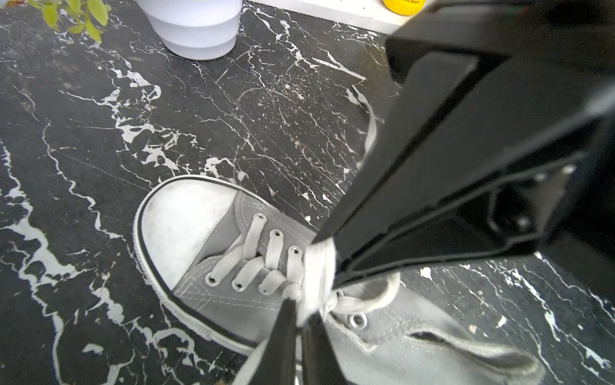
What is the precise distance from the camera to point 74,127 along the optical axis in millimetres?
195

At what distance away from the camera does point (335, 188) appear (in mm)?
214

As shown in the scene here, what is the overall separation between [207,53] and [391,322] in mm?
302

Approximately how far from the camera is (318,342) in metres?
0.068

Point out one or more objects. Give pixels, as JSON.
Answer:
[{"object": "bunched white lace", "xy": [314, 269]}]

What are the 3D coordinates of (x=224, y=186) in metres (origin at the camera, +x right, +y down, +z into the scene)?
(-0.056, -0.001, 0.156)

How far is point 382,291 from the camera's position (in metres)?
0.121

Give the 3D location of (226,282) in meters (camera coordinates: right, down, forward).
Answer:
(-0.045, 0.053, 0.129)

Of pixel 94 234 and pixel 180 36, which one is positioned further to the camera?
pixel 180 36

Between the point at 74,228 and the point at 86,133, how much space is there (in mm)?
87

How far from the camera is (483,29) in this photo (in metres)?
0.061

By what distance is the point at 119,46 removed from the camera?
249 millimetres

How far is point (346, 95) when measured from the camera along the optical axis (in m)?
0.277

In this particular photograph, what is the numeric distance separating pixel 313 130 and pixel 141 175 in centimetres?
17.0

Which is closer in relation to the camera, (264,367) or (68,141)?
(264,367)

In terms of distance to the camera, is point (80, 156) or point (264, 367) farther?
point (80, 156)

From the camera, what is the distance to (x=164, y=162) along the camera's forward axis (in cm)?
19.5

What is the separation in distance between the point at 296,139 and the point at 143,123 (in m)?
0.150
